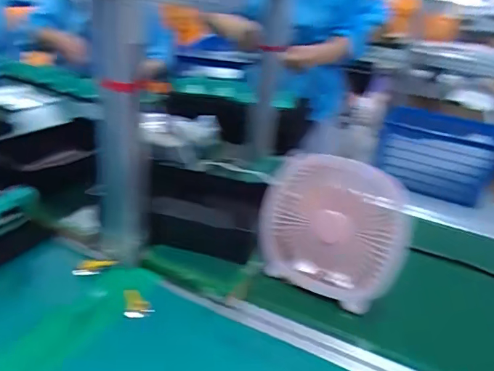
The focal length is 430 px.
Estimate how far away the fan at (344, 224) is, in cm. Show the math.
Endpoints: (264, 195), (406, 258)
Physical size ~ 22.8 cm
Size in pixels = sqrt((406 - 264)**2 + (258 - 195)**2) = 155 px
Depth = focal length * physical size / size in pixels = 430 * 22.8 / 155 = 63.3 cm
